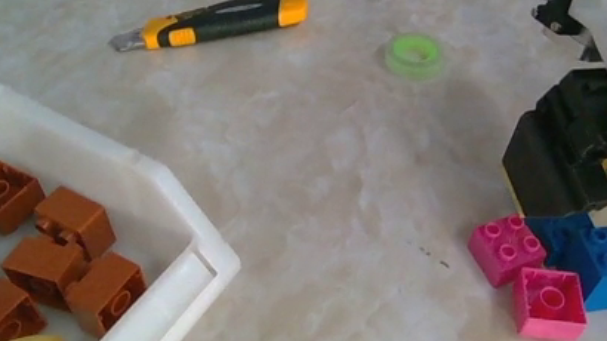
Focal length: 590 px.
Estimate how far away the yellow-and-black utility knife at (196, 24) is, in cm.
47.0
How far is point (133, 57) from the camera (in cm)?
45.2
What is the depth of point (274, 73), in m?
0.450
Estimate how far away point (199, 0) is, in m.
0.509
